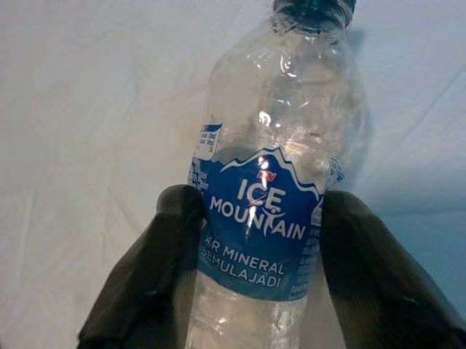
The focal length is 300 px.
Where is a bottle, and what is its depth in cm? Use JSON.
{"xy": [282, 130], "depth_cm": 9.2}
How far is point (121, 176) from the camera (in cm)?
19.1
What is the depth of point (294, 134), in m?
0.092
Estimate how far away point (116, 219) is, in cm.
18.6
